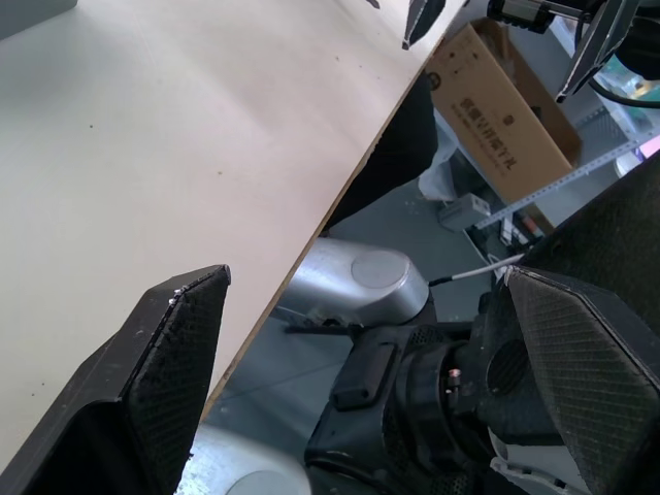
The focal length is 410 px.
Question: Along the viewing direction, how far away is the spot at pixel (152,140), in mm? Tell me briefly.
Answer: In this image, the depth of the spot at pixel (152,140) is roughly 186 mm.

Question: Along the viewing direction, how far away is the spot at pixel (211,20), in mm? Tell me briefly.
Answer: In this image, the depth of the spot at pixel (211,20) is roughly 243 mm.

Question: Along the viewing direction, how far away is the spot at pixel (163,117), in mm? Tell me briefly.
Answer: In this image, the depth of the spot at pixel (163,117) is roughly 195 mm.

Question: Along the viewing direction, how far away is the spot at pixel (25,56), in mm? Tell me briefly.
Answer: In this image, the depth of the spot at pixel (25,56) is roughly 166 mm.

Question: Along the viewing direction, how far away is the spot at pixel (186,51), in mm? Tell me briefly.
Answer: In this image, the depth of the spot at pixel (186,51) is roughly 221 mm.

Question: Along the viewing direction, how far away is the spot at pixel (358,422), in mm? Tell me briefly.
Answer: In this image, the depth of the spot at pixel (358,422) is roughly 294 mm.

